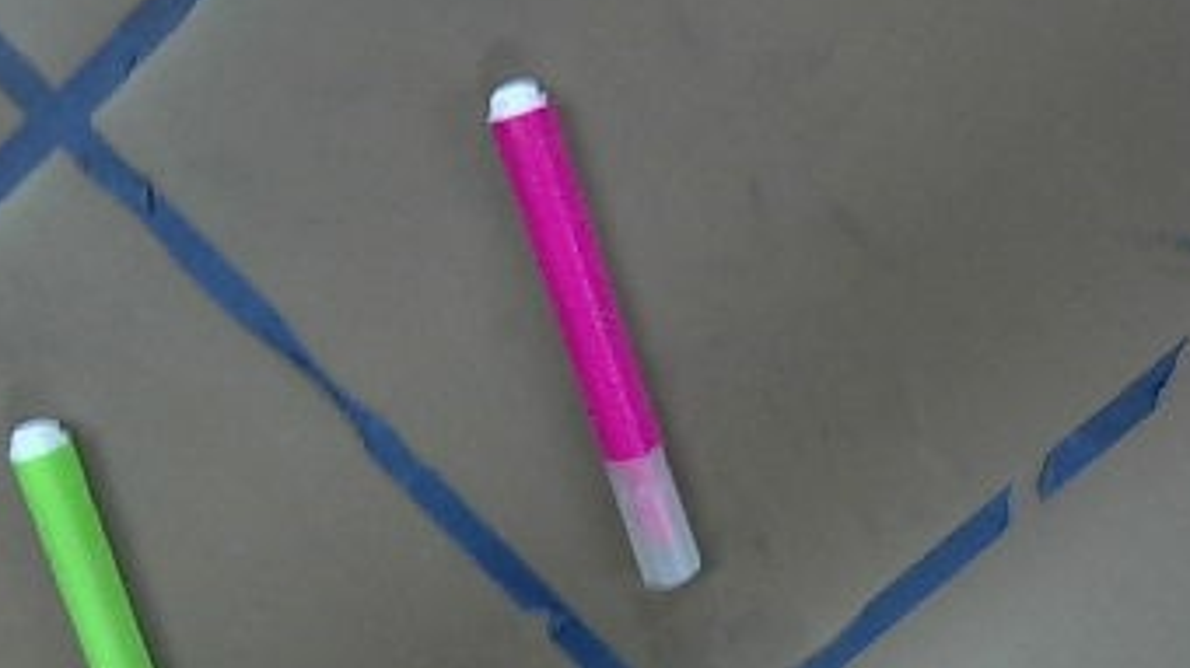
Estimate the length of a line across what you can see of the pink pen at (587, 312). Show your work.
Real span ≈ 13.5 cm
Endpoints: (510, 81), (678, 586)
Span in the image = sqrt((678 - 510)^2 + (586 - 81)^2) = 532 px
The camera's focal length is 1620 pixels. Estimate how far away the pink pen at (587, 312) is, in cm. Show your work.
Distance = focal length * real span / span in the image = 1620 * 13.5 / 532 = 41.1 cm
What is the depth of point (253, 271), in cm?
40.6
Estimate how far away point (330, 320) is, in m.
0.410
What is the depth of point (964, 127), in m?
0.403
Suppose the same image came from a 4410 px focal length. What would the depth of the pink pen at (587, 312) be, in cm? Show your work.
Distance = focal length * real span / span in the image = 4410 * 13.5 / 532 = 111.9 cm
